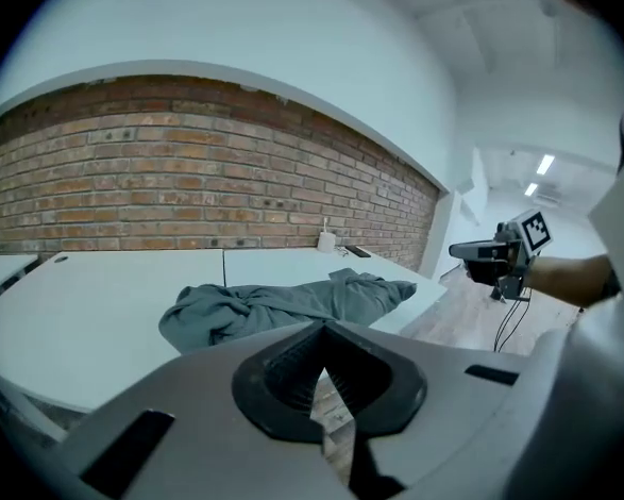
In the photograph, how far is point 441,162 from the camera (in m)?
1.105

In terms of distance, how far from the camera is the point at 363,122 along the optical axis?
60.7 cm

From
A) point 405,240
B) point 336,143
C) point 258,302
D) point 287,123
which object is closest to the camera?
point 258,302

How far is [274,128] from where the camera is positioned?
0.570 m

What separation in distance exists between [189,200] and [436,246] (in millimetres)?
2217

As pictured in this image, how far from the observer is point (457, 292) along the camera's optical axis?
6.854 ft

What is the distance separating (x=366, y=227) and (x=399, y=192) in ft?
1.434

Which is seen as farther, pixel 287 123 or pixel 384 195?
pixel 384 195

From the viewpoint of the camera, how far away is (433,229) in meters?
1.607

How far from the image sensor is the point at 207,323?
0.609ft

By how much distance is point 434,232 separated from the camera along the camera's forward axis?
5.248ft

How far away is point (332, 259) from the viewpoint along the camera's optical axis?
0.745 metres

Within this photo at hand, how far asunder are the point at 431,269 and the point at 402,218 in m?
0.946

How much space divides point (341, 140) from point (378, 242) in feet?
2.481

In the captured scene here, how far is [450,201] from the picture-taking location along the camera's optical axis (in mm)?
1410

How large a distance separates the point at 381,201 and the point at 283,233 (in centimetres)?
72.3

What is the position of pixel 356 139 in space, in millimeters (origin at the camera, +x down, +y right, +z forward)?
(-623, 248, 772)

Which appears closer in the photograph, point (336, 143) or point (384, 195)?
point (336, 143)

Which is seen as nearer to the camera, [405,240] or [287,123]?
[287,123]

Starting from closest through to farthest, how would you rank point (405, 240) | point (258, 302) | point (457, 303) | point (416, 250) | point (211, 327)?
point (211, 327), point (258, 302), point (405, 240), point (416, 250), point (457, 303)

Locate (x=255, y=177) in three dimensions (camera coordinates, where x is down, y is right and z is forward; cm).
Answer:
(-30.0, -23.6, 61.1)

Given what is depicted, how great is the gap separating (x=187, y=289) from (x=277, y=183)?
22.06 inches

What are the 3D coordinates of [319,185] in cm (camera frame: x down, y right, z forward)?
(-32.4, 3.6, 76.7)
